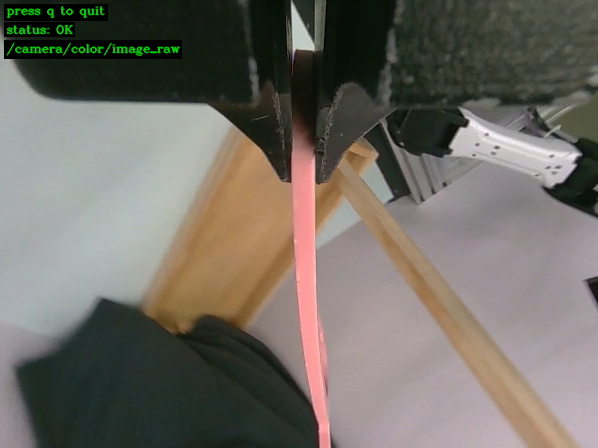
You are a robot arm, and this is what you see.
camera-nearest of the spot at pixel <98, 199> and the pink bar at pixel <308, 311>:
pink bar at pixel <308, 311>
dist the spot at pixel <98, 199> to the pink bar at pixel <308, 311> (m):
0.549
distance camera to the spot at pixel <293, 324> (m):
0.887
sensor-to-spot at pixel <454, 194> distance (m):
0.871
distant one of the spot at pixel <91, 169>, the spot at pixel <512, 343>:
spot at pixel <512, 343>
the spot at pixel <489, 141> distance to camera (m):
0.554
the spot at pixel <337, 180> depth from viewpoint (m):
0.524
